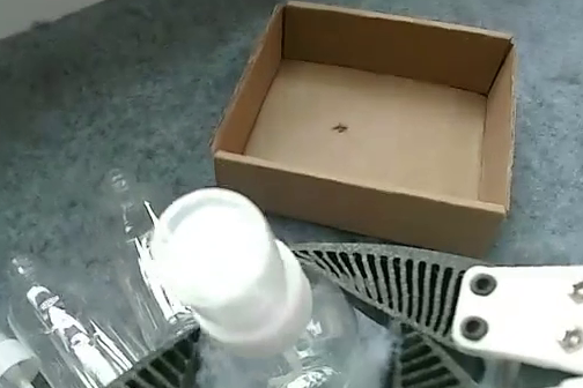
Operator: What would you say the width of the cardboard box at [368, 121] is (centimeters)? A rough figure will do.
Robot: 16 cm
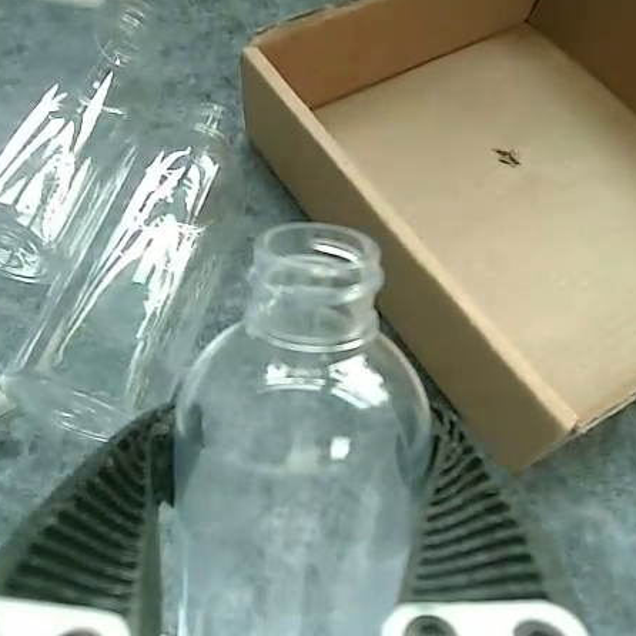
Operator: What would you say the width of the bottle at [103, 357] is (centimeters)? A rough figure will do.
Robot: 5 cm
